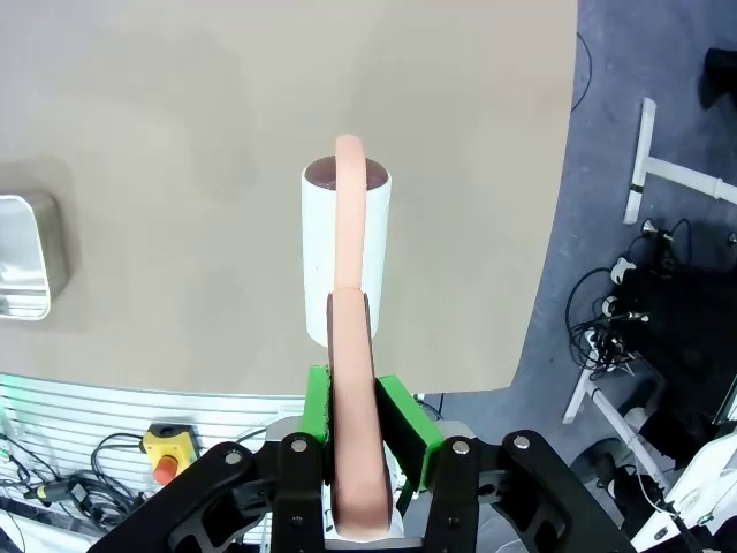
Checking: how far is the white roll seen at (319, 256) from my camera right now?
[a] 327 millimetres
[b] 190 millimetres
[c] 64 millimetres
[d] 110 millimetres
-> [b]
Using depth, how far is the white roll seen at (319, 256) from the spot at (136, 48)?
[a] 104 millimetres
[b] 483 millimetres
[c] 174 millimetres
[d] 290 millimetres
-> [d]
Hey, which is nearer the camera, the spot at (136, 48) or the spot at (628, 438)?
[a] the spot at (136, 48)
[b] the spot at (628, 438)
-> [a]
